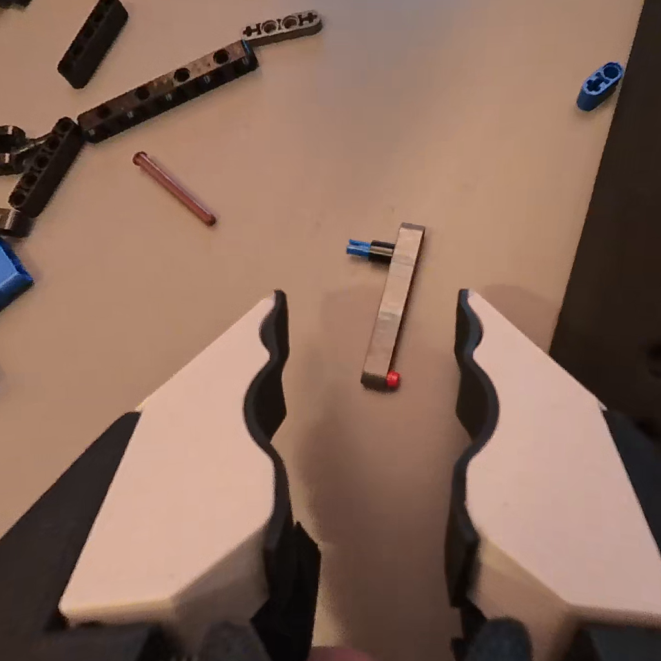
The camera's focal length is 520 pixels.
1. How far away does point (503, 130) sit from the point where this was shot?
Depth: 18.0 cm.
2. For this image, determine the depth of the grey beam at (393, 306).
16.5 cm or so.
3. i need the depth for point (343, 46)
Depth: 20.2 cm.
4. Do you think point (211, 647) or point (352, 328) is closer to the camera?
point (211, 647)
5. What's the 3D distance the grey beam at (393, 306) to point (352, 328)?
I'd say 1.6 cm.
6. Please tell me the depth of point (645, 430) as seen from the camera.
It's 12.8 cm away.
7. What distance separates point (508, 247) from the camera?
I'd say 16.9 cm.
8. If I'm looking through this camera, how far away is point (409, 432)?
Close to 15.9 cm.
